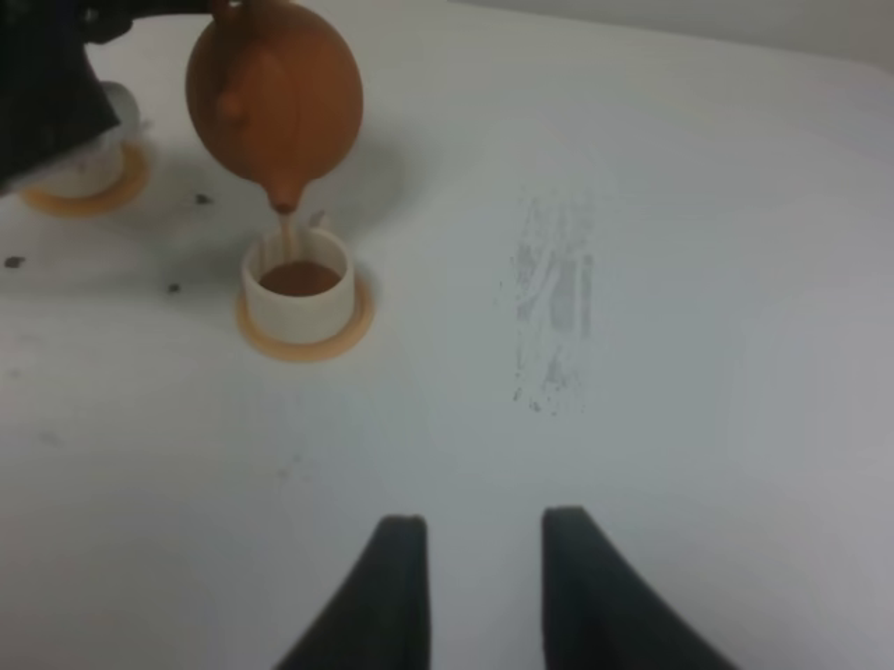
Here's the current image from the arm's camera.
- Measured horizontally, which side edge of the photo is a longer distance from the filled teacup: left or right?
[A] right
[B] left
- [A]
- Discarding the one that sits higher in the picture, which of the tilted brown teapot or the filled teacup is kept?
[A] the filled teacup
[B] the tilted brown teapot
- [A]
